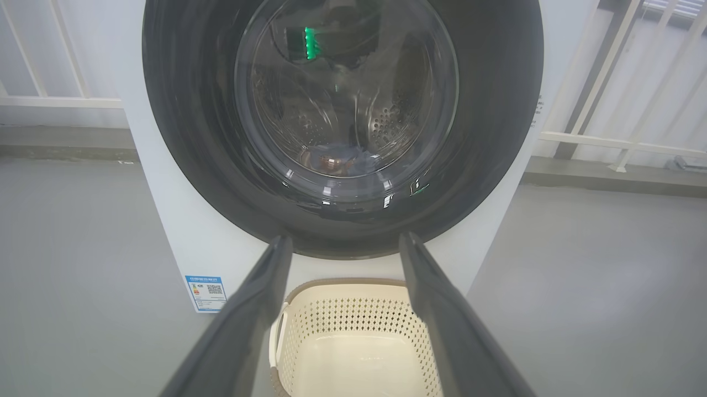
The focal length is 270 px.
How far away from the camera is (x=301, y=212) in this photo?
16.66 inches

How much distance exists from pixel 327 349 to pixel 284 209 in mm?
333

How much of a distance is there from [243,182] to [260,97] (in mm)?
122

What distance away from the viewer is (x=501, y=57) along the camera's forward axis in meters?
0.318

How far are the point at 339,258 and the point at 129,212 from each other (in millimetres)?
846

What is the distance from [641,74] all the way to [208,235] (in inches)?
77.43

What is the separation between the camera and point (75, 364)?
47.2 cm

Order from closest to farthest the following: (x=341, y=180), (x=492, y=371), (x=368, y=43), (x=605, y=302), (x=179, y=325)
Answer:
(x=492, y=371)
(x=368, y=43)
(x=341, y=180)
(x=179, y=325)
(x=605, y=302)

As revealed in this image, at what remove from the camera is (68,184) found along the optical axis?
97.9 cm

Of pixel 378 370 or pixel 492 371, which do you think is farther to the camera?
pixel 378 370

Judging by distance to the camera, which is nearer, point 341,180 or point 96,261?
point 341,180

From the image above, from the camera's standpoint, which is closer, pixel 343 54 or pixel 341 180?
pixel 343 54

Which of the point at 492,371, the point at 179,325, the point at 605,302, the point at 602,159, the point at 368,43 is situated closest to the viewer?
the point at 492,371

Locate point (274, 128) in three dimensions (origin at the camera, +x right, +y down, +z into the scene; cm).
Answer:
(-12.0, -12.3, 38.5)

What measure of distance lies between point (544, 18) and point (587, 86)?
1.407 meters

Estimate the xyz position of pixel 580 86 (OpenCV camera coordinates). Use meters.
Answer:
(1.126, -0.645, 1.312)

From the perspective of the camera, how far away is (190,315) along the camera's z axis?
23.22 inches

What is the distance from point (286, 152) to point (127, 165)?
1.191m

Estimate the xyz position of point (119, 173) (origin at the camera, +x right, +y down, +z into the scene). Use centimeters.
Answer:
(-99.3, -16.6, 107.2)

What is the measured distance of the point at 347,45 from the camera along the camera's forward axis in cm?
32.9

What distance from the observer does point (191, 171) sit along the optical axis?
1.203 feet

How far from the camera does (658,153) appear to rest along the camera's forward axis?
1.410m

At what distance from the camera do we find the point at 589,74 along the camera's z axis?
1280 millimetres
